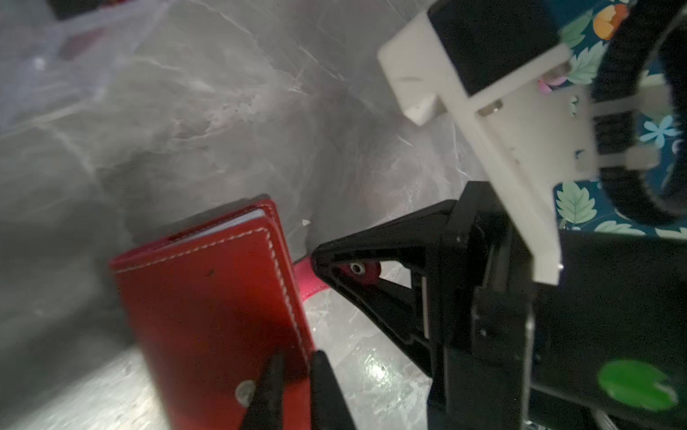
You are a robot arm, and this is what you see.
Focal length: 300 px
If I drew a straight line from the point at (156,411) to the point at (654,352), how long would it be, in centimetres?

17.2

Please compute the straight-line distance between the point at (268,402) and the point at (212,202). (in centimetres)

10.1

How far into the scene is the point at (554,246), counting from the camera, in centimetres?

9.5

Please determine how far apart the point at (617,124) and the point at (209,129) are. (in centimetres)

15.3

